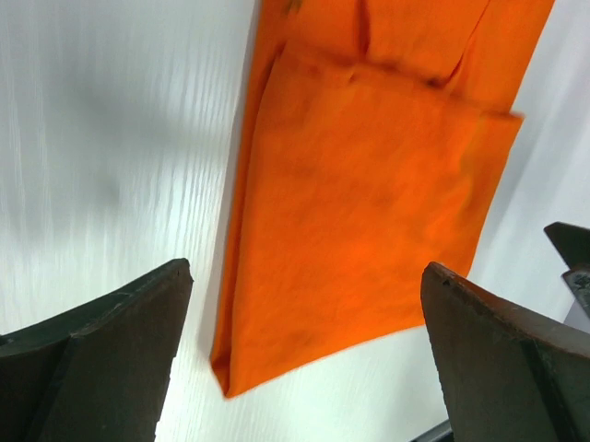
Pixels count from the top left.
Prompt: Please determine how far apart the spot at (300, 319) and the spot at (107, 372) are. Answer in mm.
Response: About 173 millimeters.

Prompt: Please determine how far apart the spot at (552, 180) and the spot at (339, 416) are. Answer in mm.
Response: About 311 millimeters.

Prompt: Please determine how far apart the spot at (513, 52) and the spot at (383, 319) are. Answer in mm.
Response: About 210 millimeters.

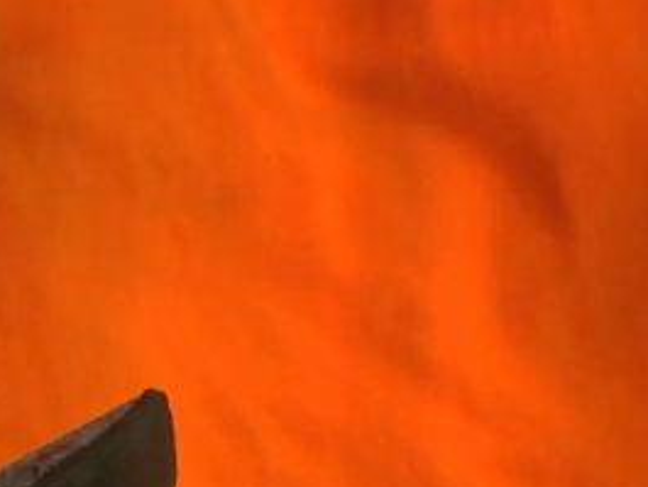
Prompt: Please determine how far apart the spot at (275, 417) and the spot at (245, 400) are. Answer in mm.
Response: About 10 millimeters.

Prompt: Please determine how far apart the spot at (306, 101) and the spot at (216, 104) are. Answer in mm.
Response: About 29 millimeters.

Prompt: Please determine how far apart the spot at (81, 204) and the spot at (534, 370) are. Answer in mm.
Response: About 141 millimeters.

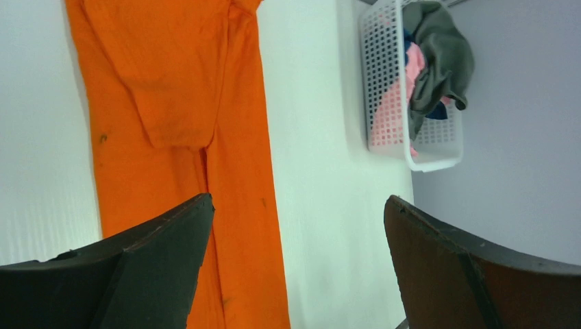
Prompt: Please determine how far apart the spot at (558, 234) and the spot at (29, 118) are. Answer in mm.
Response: About 845 millimeters.

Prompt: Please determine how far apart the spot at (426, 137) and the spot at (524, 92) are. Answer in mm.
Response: About 204 millimeters.

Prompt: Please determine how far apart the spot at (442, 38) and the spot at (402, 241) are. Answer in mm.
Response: About 629 millimeters.

